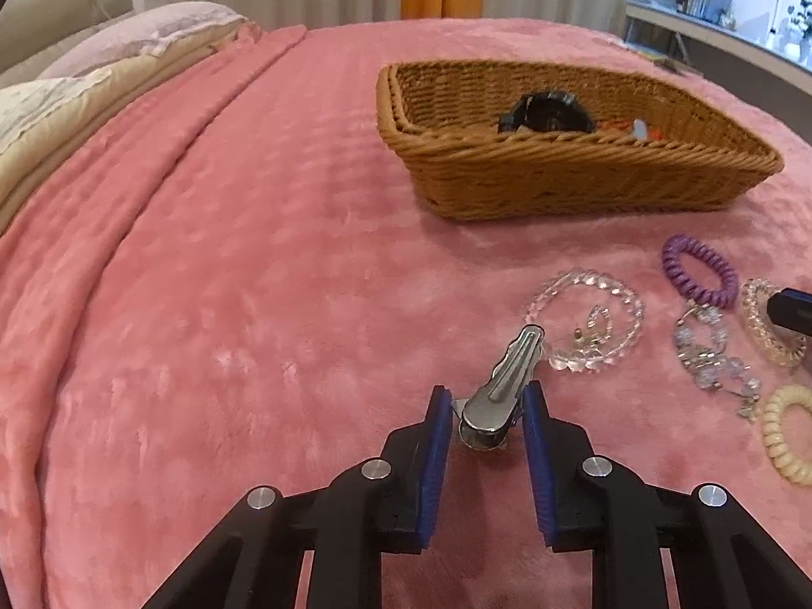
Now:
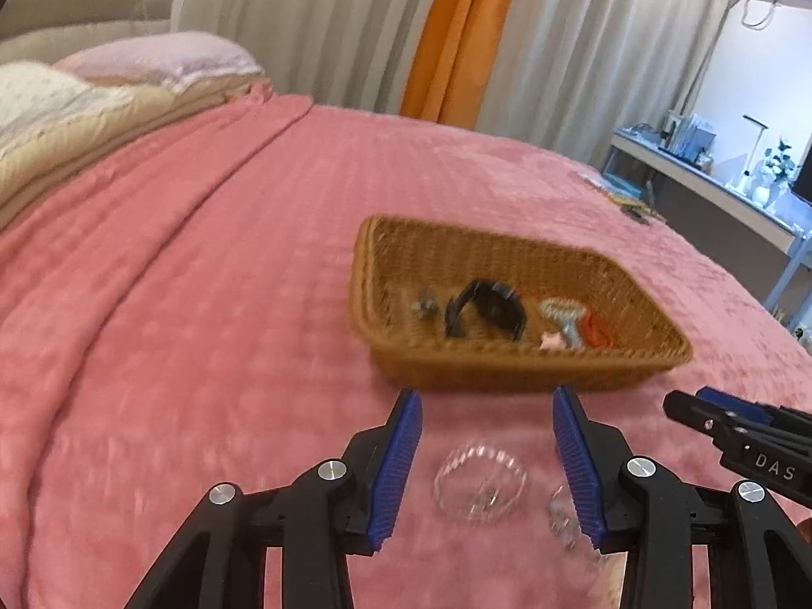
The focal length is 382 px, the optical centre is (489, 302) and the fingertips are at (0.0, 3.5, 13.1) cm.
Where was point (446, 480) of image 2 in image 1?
[540, 320]
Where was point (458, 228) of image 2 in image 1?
[492, 62]
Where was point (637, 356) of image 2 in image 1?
[731, 156]
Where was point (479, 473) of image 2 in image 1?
[581, 305]
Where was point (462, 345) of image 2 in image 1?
[529, 137]
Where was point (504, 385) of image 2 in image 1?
[585, 208]
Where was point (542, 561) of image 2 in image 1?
[686, 412]
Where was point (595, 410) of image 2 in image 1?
[692, 229]
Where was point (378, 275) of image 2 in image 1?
[410, 115]
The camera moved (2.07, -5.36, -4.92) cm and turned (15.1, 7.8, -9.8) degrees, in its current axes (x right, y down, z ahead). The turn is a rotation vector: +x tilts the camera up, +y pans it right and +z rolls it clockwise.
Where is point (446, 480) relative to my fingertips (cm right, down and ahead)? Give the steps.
Same point in image 1: (540, 320)
Lens distortion: too large to triangulate
Depth by eye: about 21.2 cm
Right of the camera: about -2.6 cm
Down from the camera: about 10.7 cm
Offset = (right, down, depth) - fingertips = (-2.6, 10.7, 21.2) - (0.0, 3.5, 13.1) = (-2.6, 7.2, 8.1) cm
Would the fingertips close on that exact spot? no
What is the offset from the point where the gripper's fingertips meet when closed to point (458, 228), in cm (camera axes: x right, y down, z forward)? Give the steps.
Same point in image 1: (492, 62)
Lens distortion: too large to triangulate
Depth by eye: about 37.5 cm
Right of the camera = (x - centre x) * depth / focal length = (458 - 489) * 37.5 / 382 = -3.0 cm
Down from the camera = (y - centre y) * depth / focal length = (228 - 302) * 37.5 / 382 = -7.3 cm
Offset = (right, down, depth) - fingertips = (-3.0, -7.3, 37.5) - (0.0, 3.5, 13.1) = (-3.0, -10.8, 24.4) cm
Would the fingertips close on that exact spot? no
